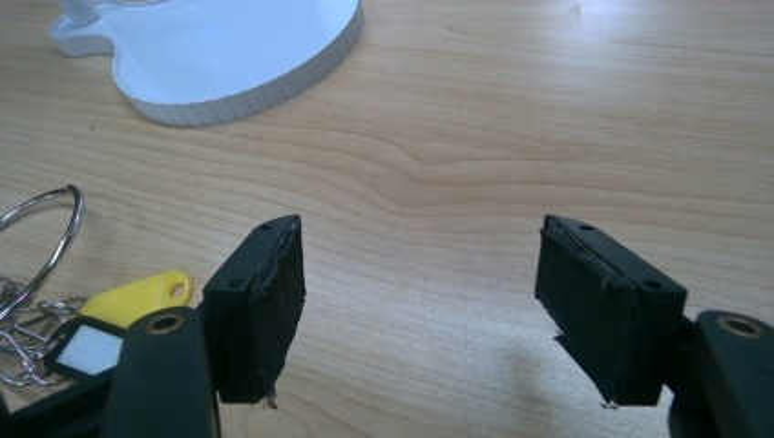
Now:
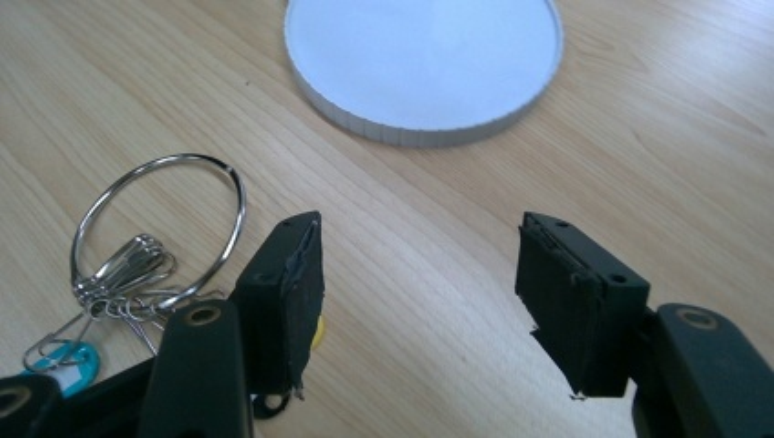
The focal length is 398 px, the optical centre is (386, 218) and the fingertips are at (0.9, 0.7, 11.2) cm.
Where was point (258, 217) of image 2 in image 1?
[114, 223]
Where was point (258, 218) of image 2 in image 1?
[115, 223]
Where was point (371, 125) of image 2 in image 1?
[218, 102]
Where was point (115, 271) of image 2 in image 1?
out of view
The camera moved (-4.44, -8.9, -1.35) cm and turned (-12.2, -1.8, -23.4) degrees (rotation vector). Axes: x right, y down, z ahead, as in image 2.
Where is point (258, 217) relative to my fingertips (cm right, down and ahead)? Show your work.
Same point in image 1: (114, 223)
Lens distortion: small
Corrected for the turn = (114, 223) rotated by (12.2, 1.8, 23.4) degrees = (157, 30)
Shift in y = 30 − 217 = -187 px
Pixels from centre = 30 − 218 = -188 px
Depth = (focal length × move down − pixels from centre × move ahead) / shift = (398 × (-8.9) − (-188) × (-1.35)) / (-187) = (-3542.2 − 253.8) / (-187) = -3796 / (-187) = 20.3 cm
Right of the camera = (x − centre x) × depth / focal length = (258 − 386) × 20.3 / 398 = -6.5 cm
Down from the camera = (y − centre y) × depth / focal length = (217 − 218) × 20.3 / 398 = -0.1 cm
Offset = (right, down, depth) − fingertips = (-6.5, -0.1, 20.3) − (0.9, 0.7, 11.2) = (-7.4, -0.8, 9.1) cm
Would the fingertips close on that exact spot? no
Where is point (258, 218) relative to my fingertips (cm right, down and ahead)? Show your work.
Same point in image 1: (115, 223)
Lens distortion: small
Corrected for the turn = (115, 223) rotated by (12.2, 1.8, 23.4) degrees = (158, 30)
Shift in y = 30 − 218 = -188 px
Pixels from centre = 30 − 218 = -188 px
Depth = (focal length × move down − pixels from centre × move ahead) / shift = (398 × (-8.9) − (-188) × (-1.35)) / (-188) = (-3542.2 − 253.8) / (-188) = -3796 / (-188) = 20.2 cm
Right of the camera = (x − centre x) × depth / focal length = (258 − 386) × 20.2 / 398 = -6.5 cm
Down from the camera = (y − centre y) × depth / focal length = (218 − 218) × 20.2 / 398 = 0.0 cm
Offset = (right, down, depth) − fingertips = (-6.5, 0.0, 20.2) − (0.9, 0.7, 11.2) = (-7.4, -0.7, 9.0) cm
Would the fingertips close on that exact spot? no
